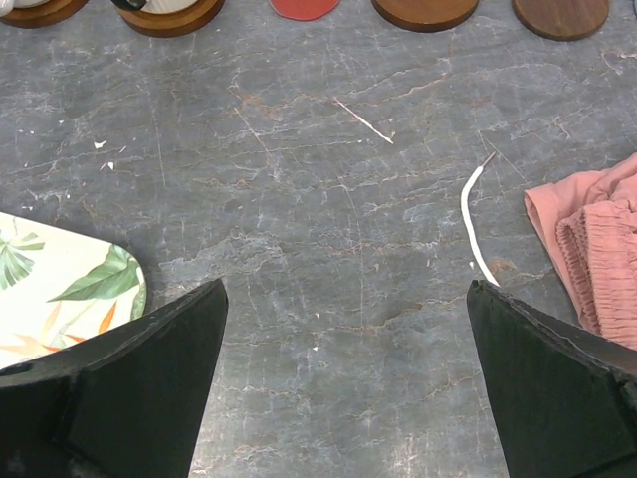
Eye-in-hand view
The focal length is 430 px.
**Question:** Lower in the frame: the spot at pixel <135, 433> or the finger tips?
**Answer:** The spot at pixel <135, 433>.

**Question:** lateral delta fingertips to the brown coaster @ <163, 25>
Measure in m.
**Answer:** left 0.174

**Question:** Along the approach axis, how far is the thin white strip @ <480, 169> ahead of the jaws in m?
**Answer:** 0.188

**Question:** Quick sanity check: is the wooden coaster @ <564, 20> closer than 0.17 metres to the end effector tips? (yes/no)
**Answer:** No.

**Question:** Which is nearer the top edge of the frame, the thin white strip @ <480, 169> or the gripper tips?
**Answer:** The thin white strip @ <480, 169>.

